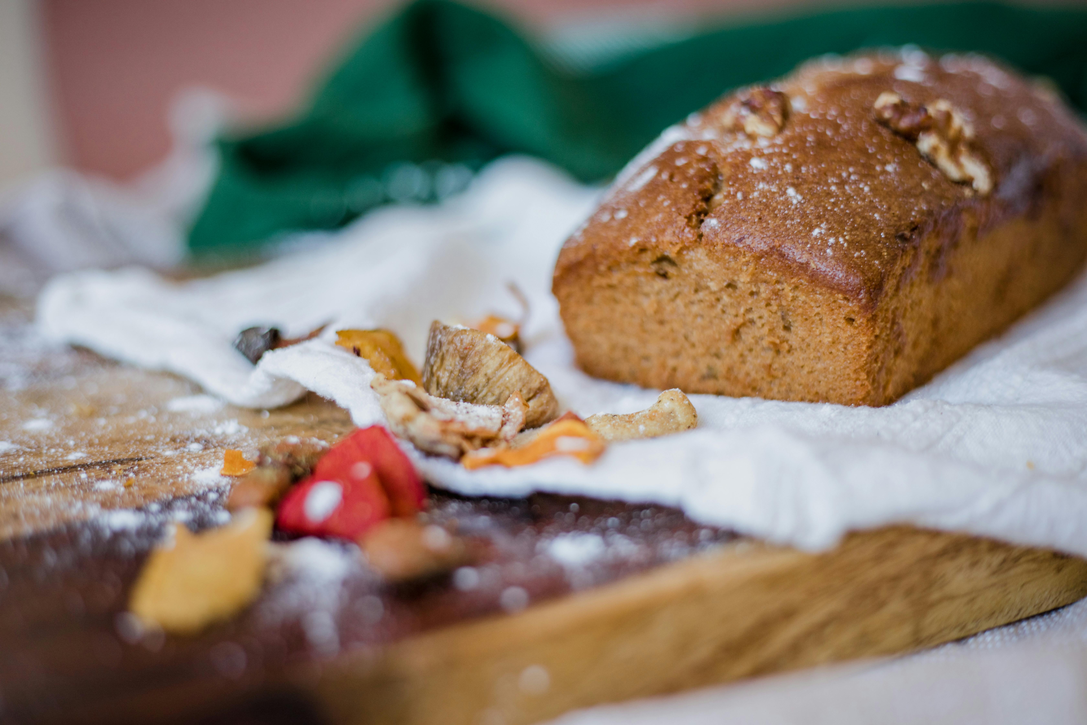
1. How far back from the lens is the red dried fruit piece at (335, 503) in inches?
9.7
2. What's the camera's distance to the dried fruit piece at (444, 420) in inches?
10.9
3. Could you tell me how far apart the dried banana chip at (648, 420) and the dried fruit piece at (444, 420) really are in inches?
2.4
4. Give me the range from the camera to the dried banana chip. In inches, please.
11.6
